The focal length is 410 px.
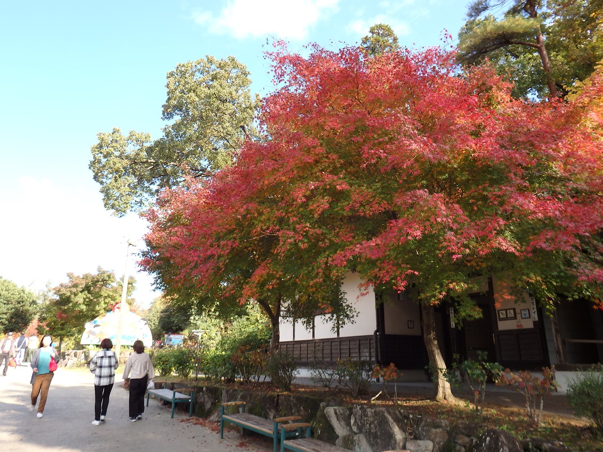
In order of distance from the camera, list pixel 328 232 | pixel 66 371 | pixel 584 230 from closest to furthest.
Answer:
1. pixel 584 230
2. pixel 328 232
3. pixel 66 371

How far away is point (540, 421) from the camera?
5.88m

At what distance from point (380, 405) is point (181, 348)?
385 inches

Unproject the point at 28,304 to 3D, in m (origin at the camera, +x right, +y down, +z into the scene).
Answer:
(-26.05, 7.47, 38.75)

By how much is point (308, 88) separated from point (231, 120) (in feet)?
52.3

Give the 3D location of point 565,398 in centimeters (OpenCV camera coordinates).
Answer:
(532, 347, 820)

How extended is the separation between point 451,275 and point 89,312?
32.0 metres

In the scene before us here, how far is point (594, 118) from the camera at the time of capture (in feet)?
22.4

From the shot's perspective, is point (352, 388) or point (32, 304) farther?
point (32, 304)

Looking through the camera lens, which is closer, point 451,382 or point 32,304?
point 451,382

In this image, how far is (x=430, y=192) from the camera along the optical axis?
706 centimetres

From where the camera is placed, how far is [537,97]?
52.4ft

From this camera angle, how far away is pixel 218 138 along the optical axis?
74.5ft

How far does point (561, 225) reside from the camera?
5.59 m

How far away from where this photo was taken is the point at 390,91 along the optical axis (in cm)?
702

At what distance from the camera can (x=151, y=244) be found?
47.7 feet

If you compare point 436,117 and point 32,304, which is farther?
point 32,304

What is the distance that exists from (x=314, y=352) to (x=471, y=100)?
440 inches

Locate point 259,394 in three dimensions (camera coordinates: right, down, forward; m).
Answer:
(-0.93, 3.75, 9.03)

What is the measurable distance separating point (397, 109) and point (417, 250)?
236 cm

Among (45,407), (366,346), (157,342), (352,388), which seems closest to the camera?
(352,388)

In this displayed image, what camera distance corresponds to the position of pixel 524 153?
6.04 m

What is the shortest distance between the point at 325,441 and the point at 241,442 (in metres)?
1.84
